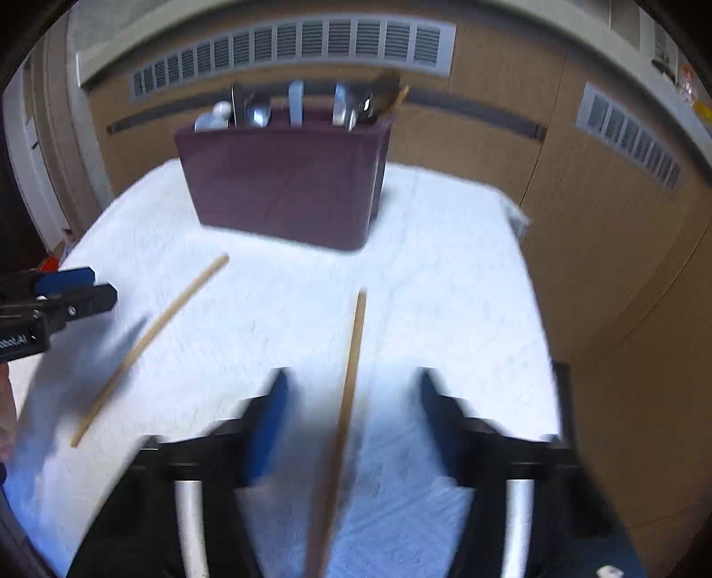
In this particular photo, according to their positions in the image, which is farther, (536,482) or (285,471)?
(285,471)

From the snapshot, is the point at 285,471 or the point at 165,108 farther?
the point at 165,108

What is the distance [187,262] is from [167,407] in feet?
0.433

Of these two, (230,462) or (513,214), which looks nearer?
(230,462)

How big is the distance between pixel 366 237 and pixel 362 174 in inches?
2.40

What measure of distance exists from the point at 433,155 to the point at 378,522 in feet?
1.341

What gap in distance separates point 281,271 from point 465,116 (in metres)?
0.316

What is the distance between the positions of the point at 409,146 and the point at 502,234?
0.607 ft

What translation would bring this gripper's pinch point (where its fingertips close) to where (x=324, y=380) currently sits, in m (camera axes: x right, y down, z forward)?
(-0.018, 0.009, 0.025)

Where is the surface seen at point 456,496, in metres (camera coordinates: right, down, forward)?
(0.054, 0.104, 0.111)

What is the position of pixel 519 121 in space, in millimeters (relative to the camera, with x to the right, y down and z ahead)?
(226, -246, 263)

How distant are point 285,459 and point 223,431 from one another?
2.49 inches

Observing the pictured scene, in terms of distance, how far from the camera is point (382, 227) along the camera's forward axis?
0.251 m

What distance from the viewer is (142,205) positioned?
279mm

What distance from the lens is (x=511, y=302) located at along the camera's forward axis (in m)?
0.200

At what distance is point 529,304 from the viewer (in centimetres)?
19.9

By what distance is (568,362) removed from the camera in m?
0.620

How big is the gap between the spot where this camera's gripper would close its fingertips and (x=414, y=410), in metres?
0.044

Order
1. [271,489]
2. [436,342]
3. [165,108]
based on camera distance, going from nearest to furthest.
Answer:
[271,489], [436,342], [165,108]

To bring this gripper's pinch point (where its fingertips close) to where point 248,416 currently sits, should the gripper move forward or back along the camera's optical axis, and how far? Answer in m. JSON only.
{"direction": "back", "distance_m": 0.046}

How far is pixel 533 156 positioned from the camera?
28.9 cm

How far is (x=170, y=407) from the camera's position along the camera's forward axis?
0.430 feet

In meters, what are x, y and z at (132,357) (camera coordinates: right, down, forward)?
(-0.161, 0.041, 0.147)

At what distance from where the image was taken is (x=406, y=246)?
0.235 metres

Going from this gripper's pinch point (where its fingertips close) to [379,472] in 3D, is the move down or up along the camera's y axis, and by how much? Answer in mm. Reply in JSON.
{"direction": "down", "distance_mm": 51}

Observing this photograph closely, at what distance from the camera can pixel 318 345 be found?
16.8cm

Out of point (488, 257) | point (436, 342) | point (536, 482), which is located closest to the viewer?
point (536, 482)
